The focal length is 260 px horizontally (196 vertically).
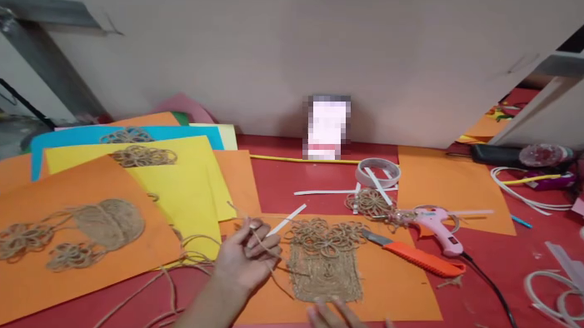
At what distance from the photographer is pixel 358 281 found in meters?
0.324

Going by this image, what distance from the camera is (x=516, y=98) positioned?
0.905 meters

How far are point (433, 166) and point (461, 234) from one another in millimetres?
229

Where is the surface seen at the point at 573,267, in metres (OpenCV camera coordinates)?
(0.456, 0.217, 0.355)

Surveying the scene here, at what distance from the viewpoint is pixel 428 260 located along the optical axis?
347mm

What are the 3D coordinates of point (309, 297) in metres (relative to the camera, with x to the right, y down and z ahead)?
(0.022, 0.226, 0.302)

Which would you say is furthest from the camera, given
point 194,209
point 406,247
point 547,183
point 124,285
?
point 547,183

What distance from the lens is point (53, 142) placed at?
18.23 inches

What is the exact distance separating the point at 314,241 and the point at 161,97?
0.465 metres

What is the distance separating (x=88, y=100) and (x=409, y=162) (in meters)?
0.677

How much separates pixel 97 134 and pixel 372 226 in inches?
19.59

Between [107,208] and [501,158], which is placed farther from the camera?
[501,158]

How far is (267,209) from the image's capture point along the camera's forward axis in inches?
17.58

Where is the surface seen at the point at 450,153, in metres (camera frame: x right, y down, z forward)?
(0.395, -0.035, 0.635)

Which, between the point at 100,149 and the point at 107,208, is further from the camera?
the point at 100,149

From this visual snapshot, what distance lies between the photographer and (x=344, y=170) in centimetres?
54.0

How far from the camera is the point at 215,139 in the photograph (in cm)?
54.1

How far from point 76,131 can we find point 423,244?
2.042 feet

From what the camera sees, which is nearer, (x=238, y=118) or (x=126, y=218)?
(x=126, y=218)

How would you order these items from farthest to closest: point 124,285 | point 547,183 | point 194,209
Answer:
point 547,183 > point 194,209 > point 124,285

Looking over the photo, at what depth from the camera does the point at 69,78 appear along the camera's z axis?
21.20 inches

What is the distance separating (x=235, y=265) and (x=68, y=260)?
222 millimetres

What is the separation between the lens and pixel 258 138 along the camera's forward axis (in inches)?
25.12
